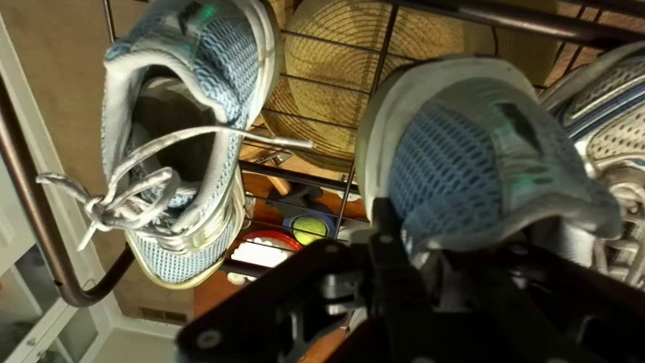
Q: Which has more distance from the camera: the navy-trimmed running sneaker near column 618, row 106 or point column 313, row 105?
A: Point column 313, row 105.
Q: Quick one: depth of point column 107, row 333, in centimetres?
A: Approximately 247.4cm.
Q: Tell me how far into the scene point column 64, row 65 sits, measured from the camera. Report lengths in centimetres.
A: Approximately 154.0cm.
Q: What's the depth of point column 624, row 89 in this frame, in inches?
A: Approximately 7.9in.
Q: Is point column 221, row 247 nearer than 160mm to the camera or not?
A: No.
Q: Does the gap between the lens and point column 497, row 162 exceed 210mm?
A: No.
